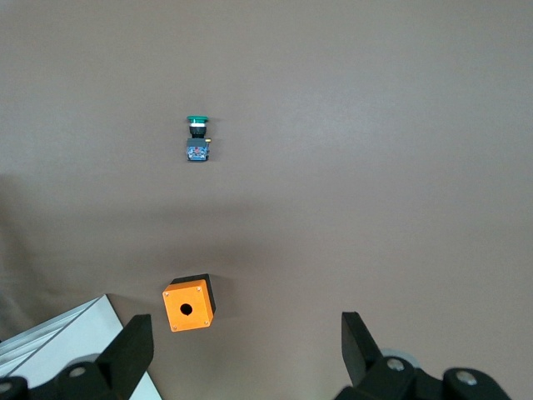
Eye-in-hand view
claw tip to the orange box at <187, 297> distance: 44.5 cm
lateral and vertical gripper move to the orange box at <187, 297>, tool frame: left 13.0 cm and down 15.9 cm
